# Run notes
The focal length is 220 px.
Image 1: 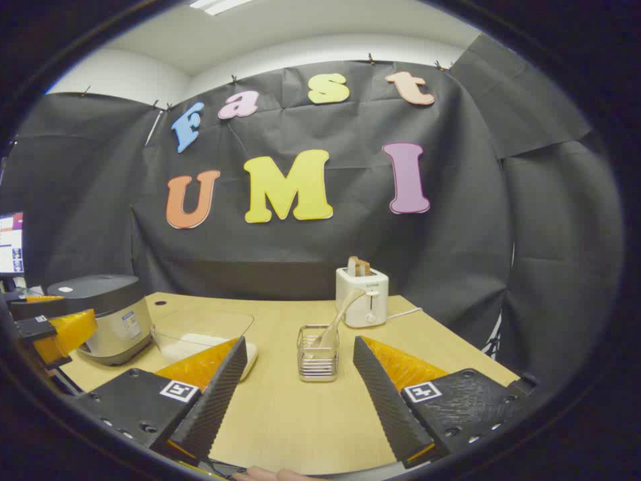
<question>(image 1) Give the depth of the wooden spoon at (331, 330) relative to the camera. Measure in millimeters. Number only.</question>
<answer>372</answer>
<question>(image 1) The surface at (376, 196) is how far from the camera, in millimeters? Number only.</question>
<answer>759</answer>
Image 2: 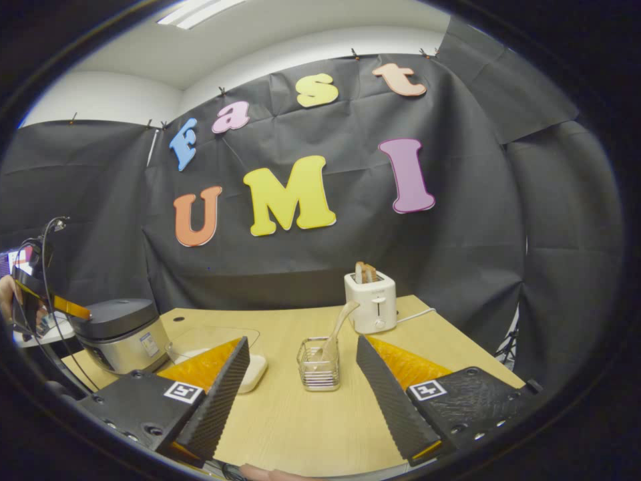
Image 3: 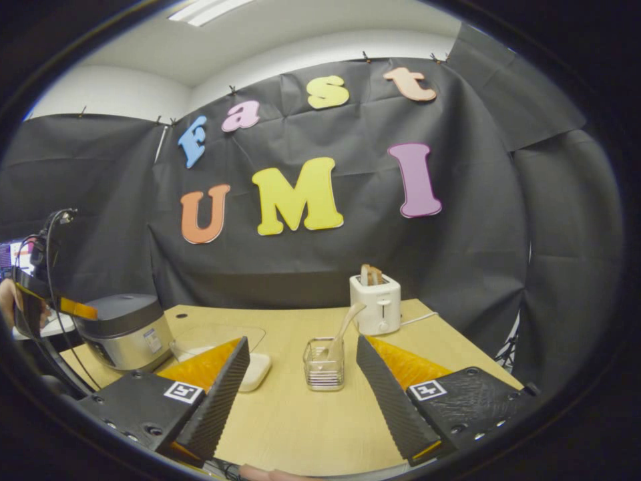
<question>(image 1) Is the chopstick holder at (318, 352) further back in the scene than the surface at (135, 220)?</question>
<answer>no</answer>
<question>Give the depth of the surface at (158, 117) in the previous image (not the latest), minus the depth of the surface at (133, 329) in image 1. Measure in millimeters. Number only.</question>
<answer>748</answer>
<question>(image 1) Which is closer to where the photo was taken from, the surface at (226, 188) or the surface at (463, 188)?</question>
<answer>surface at (463, 188)</answer>
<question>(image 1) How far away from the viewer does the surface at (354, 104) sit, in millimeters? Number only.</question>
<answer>798</answer>
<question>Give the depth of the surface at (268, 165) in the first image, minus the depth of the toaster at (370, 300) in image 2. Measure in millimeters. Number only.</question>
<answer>293</answer>
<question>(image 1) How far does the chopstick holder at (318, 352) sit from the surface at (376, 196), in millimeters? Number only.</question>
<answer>630</answer>
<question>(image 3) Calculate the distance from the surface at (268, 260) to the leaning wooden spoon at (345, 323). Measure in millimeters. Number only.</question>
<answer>534</answer>
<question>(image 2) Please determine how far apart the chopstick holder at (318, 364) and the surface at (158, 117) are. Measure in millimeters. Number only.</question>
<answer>1986</answer>
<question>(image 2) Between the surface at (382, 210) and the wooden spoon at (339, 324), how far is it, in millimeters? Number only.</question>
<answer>492</answer>
